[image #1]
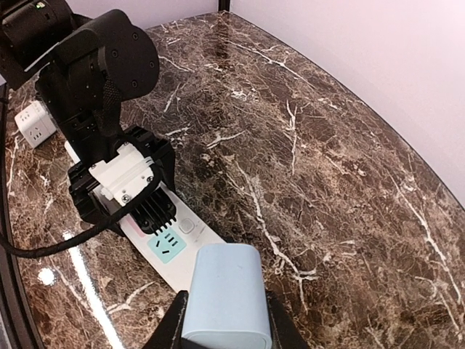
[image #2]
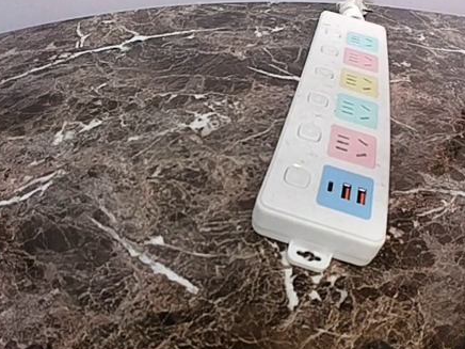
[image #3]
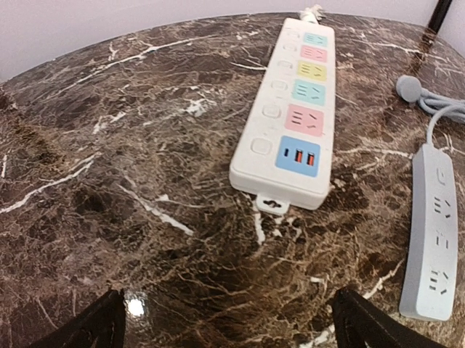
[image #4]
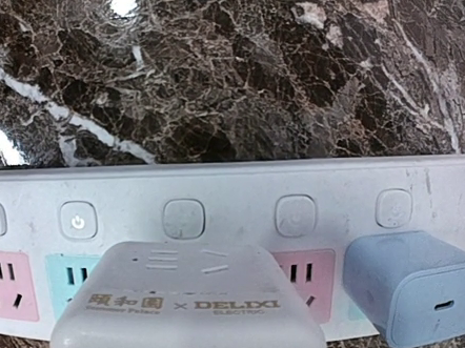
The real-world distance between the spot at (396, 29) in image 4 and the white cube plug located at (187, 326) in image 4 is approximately 165 millimetres.
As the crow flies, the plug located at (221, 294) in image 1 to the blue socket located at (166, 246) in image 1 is 205 millimetres.
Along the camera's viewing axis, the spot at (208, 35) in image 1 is 587 millimetres out.
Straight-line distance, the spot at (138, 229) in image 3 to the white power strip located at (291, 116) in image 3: 165 millimetres.
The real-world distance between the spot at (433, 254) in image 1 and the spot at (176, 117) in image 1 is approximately 498 millimetres.
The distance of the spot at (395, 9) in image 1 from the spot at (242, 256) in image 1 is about 527 millimetres.
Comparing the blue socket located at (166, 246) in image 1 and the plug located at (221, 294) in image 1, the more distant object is the blue socket.
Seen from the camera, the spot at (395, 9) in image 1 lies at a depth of 326 millimetres.
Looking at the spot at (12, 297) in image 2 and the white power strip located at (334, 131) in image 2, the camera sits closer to the spot at (12, 297) in image 2.
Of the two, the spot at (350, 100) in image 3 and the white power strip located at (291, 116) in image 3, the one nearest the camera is the white power strip located at (291, 116) in image 3.
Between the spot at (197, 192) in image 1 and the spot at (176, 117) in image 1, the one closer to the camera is the spot at (197, 192) in image 1.
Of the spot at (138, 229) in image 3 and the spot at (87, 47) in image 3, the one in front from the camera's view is the spot at (138, 229) in image 3.
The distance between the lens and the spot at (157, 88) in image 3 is 286 millimetres.
